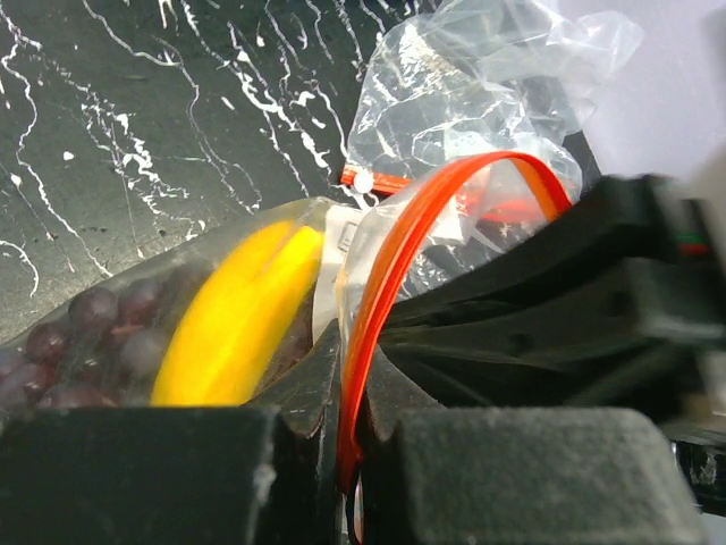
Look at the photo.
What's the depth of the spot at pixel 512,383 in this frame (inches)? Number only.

5.7

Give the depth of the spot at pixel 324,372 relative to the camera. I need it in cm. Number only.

9.7

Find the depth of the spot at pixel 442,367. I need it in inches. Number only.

6.3

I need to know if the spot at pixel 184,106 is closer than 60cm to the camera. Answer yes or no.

Yes

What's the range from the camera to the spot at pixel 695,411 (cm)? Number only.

10.7

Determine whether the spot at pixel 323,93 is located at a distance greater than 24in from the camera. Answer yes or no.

No

